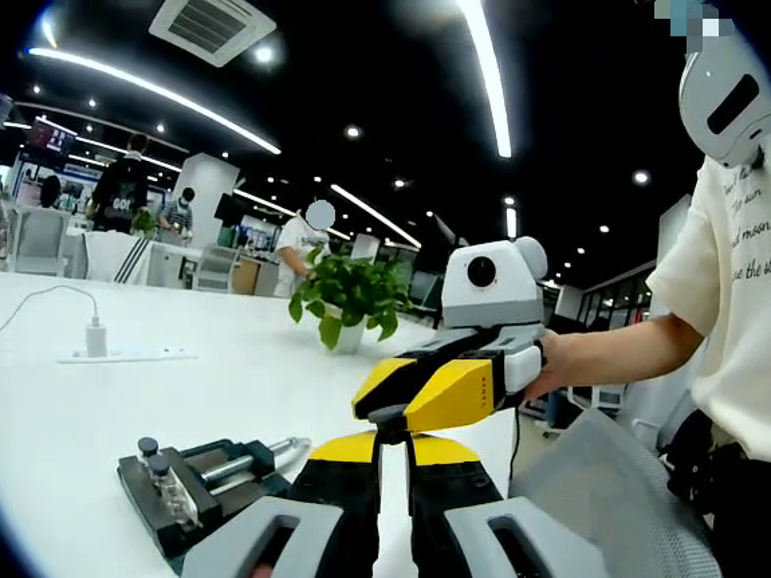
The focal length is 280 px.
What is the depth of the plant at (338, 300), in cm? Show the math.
Real span ≈ 28.2 cm
Endpoints: (295, 293), (395, 311)
Span in pixels = √((395 - 295)² + (311 - 293)²) = 102 px
Distance from the camera = focal length · real span / span in pixels = 280 · 28.2 / 102 = 77.4 cm
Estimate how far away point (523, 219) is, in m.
4.394
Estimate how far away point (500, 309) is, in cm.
19.3
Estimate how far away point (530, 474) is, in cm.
32.2
